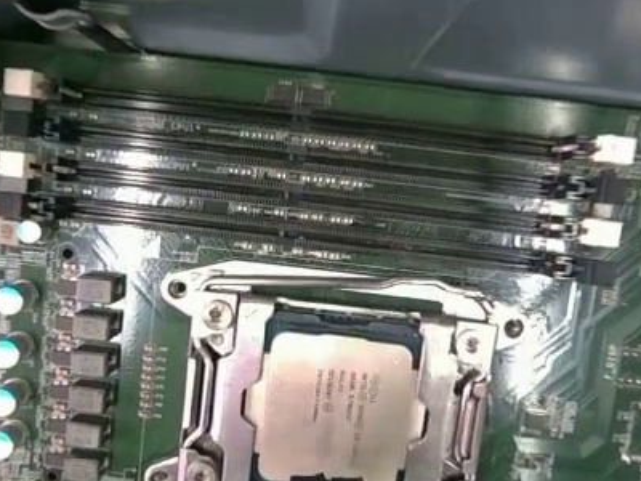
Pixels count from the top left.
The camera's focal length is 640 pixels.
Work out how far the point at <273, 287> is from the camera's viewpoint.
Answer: approximately 0.176 meters
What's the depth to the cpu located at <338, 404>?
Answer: approximately 0.174 meters
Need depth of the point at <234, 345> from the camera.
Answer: approximately 0.173 meters
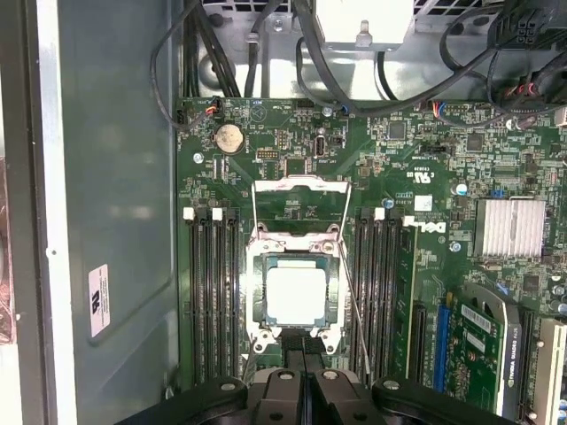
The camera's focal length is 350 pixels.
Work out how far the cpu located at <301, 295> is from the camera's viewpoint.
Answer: approximately 0.265 meters
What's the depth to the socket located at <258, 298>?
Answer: approximately 0.272 meters
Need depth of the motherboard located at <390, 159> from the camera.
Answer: approximately 0.263 meters
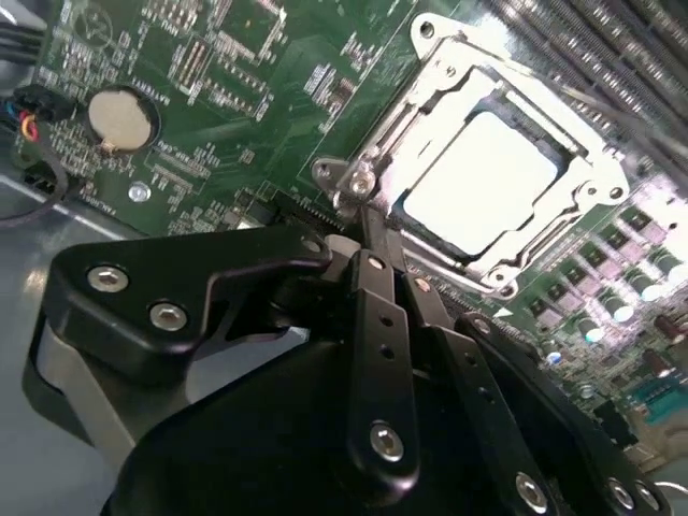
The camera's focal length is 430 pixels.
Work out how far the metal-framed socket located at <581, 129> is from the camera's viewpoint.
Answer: approximately 0.147 meters
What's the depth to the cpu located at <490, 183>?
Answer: approximately 0.150 meters
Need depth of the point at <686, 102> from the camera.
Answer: approximately 0.142 meters
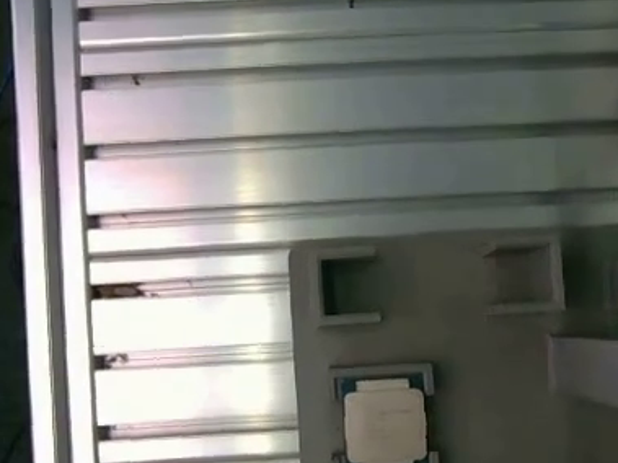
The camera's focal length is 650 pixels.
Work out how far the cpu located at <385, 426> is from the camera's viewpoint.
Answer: approximately 0.332 meters
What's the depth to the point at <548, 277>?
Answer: approximately 0.320 meters
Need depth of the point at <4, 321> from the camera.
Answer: approximately 1.206 meters
